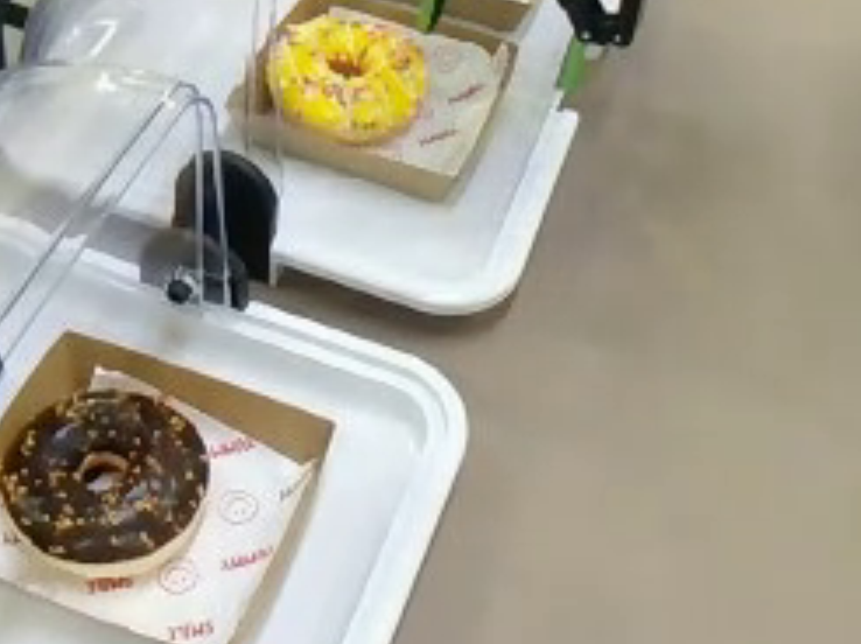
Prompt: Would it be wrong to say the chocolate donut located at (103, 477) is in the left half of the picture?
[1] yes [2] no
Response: 2

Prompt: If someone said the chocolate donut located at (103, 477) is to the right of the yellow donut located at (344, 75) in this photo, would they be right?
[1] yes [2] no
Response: 2

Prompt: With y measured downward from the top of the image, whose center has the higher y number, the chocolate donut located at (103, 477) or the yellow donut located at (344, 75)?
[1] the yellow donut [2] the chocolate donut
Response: 2

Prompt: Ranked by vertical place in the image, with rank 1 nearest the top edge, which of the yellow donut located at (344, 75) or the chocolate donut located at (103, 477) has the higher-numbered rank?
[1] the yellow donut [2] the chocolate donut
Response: 2

